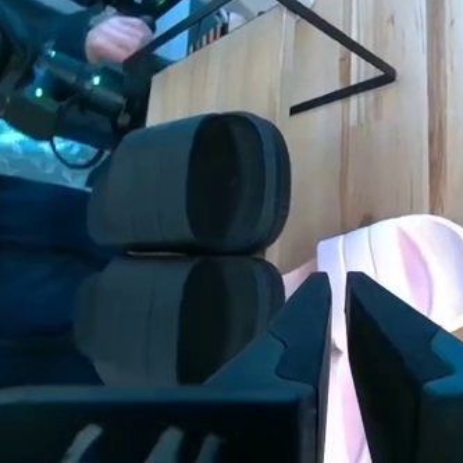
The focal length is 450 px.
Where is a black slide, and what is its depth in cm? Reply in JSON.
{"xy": [192, 185], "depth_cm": 28.8}
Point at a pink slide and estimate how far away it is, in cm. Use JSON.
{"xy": [415, 252], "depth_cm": 35.6}
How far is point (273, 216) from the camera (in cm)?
26.6
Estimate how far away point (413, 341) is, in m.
0.071
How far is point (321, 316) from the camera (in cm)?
8.0
